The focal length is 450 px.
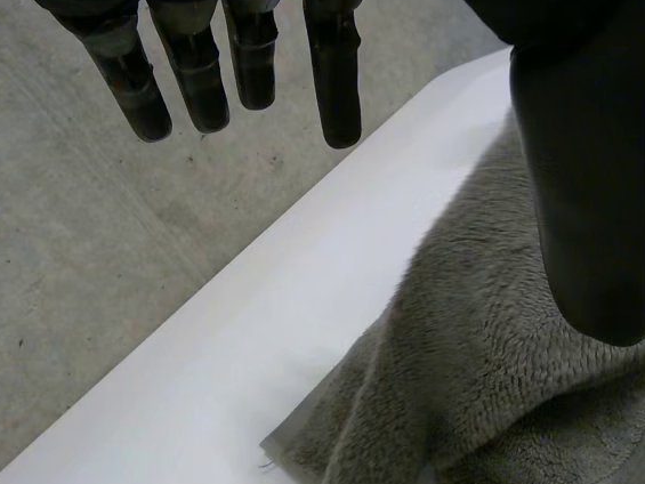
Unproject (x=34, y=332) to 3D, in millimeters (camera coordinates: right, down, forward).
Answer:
(-347, 110, 549)

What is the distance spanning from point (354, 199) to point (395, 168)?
0.086 metres

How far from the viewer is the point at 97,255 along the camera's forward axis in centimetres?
58.6

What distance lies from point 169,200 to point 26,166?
0.169m

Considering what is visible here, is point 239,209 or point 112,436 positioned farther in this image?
point 239,209

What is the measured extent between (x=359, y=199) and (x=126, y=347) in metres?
0.378

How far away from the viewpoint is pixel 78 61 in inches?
22.52

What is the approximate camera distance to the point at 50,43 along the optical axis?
1.823 feet

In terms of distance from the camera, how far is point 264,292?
0.557 metres

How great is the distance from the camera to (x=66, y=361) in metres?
0.567

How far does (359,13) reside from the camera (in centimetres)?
82.3

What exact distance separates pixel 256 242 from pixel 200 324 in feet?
0.559

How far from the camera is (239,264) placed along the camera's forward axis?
2.158ft

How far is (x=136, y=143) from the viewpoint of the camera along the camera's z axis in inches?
24.05

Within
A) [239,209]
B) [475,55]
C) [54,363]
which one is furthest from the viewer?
[475,55]

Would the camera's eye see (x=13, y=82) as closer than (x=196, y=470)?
No

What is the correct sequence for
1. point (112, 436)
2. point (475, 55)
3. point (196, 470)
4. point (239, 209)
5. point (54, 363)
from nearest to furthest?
point (196, 470) < point (112, 436) < point (54, 363) < point (239, 209) < point (475, 55)

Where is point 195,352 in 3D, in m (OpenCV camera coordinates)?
(-0.145, 0.127, 0.517)

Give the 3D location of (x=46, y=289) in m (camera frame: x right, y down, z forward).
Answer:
(-0.336, 0.058, 0.555)

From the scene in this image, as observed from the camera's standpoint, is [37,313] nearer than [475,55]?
Yes

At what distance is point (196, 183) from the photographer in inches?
25.90

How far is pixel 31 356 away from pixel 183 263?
0.694 feet

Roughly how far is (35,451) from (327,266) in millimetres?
397
